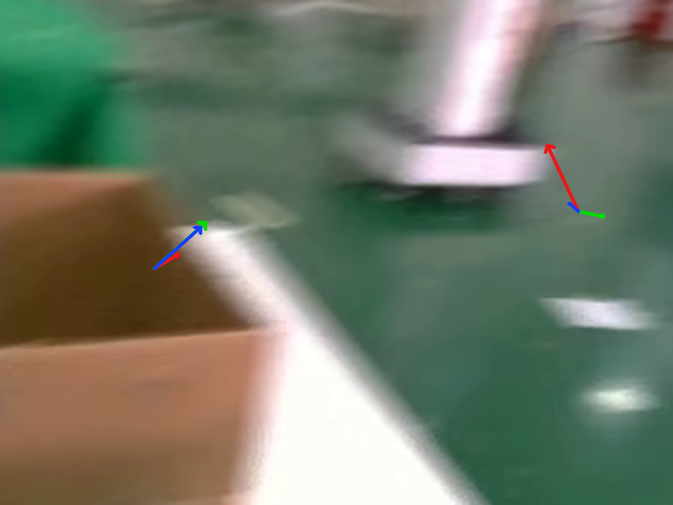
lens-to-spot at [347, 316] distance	8.4 ft.
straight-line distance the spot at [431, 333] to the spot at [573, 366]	1.3 ft.
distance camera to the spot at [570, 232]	12.1 ft.
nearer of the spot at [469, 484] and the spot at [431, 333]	The spot at [469, 484].
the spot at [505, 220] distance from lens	11.9 ft.
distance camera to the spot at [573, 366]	8.5 ft.
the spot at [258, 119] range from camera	13.2 ft.
